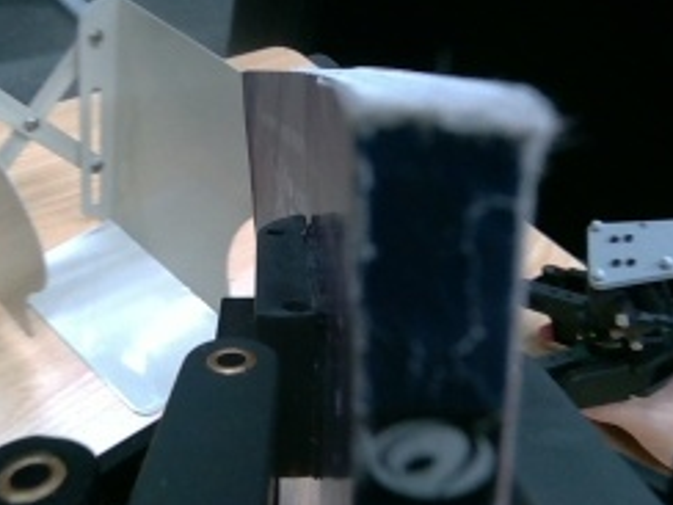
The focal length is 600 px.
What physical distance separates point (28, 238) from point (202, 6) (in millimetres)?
2053

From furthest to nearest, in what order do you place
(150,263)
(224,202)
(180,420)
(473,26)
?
(473,26) → (150,263) → (224,202) → (180,420)

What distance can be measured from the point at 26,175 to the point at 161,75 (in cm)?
17.5

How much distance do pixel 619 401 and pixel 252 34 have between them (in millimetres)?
1469

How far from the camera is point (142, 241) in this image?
0.402 metres

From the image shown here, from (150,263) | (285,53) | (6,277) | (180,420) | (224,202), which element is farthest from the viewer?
(285,53)

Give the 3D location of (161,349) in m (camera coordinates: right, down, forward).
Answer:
(-0.108, 0.059, 0.360)

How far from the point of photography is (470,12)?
4.089 ft

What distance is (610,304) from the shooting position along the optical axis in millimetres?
364

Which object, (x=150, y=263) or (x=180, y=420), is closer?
(x=180, y=420)

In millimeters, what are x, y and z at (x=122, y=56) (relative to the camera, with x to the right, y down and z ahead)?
(-120, -111, 321)

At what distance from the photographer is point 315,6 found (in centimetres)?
156.4

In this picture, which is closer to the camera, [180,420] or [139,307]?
[180,420]

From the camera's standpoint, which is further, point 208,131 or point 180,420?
point 208,131

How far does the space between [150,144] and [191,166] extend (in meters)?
0.034

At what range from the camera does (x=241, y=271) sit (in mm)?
420

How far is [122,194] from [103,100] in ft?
0.234

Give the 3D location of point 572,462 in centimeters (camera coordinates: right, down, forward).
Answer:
(2.3, 2.1, 6.2)

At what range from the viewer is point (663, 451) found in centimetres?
34.8

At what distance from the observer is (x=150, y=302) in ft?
1.245

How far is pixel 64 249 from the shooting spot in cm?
38.5

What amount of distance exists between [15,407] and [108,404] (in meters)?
0.050

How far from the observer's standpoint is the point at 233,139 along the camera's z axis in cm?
30.2
